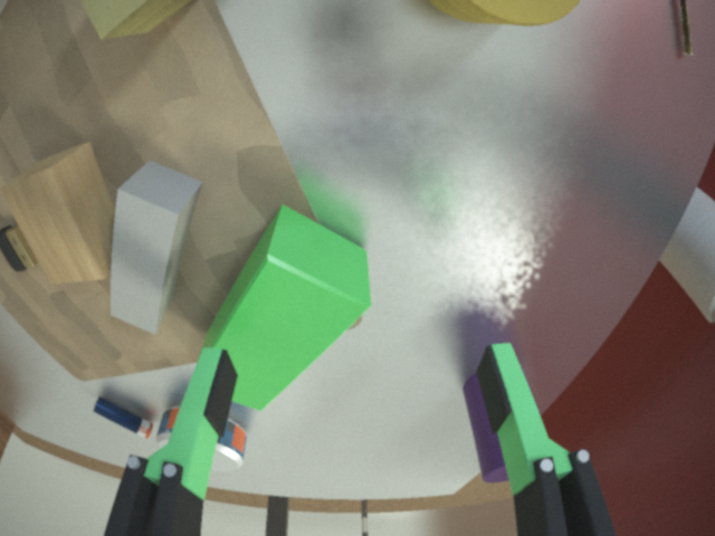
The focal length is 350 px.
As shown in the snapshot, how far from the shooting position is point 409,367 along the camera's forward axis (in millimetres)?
234

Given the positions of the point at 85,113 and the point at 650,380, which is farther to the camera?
the point at 650,380

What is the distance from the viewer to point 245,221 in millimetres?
157

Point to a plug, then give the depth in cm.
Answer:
(15,248), 14.8 cm

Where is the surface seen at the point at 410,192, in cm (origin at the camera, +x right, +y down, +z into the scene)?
(2.3, -3.3, 15.2)

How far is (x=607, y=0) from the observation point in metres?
0.09

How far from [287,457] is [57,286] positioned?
0.936ft

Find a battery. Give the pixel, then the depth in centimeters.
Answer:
(123, 418), 27.5 centimeters

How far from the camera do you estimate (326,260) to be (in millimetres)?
142

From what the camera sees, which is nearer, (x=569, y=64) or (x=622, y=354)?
(x=569, y=64)

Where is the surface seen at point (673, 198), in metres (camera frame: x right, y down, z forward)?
(0.193, -0.043, 0.151)

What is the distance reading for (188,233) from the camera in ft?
0.52

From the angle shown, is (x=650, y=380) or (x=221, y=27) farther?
(x=650, y=380)

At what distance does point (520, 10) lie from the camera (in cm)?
7.2

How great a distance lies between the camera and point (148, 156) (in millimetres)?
133

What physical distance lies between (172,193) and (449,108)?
117 millimetres

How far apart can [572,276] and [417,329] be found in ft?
0.34

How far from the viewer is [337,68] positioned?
0.384 feet

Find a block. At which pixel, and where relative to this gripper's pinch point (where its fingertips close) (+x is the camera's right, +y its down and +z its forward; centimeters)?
(65, 214), offset (-12.7, -6.3, -2.5)

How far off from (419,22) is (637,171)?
0.451 ft
